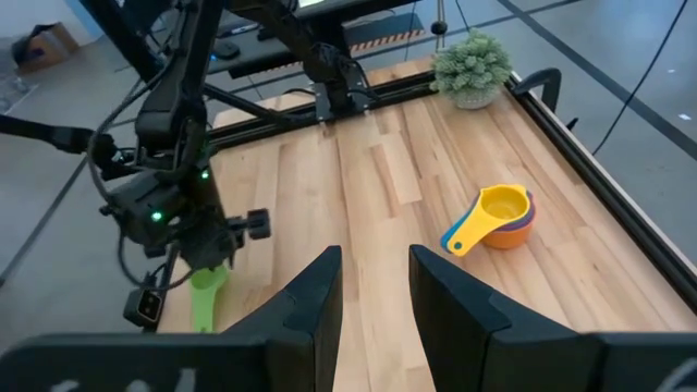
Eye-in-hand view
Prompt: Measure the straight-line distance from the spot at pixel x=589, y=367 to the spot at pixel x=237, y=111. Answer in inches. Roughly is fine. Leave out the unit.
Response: 39

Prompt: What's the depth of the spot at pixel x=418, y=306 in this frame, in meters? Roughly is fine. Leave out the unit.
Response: 0.09

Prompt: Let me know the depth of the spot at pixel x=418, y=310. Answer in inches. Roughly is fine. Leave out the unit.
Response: 4

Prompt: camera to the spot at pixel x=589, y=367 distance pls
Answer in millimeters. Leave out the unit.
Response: 39

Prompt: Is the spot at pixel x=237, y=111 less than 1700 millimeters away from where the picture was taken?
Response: Yes.

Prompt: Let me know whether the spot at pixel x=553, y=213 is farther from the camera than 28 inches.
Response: No.

